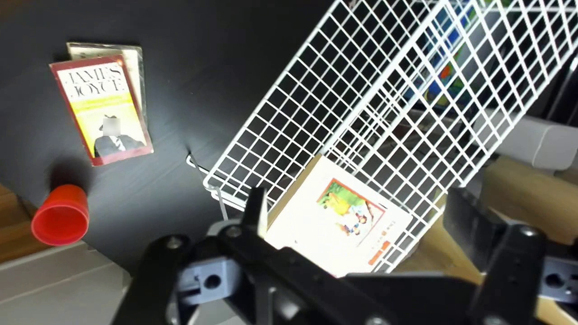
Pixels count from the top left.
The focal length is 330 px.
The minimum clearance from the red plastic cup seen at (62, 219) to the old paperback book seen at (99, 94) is 5.1 centimeters.
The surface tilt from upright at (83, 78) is 88°.
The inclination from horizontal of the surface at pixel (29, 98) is 0°.
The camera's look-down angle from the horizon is 55°.
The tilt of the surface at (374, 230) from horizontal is 4°.
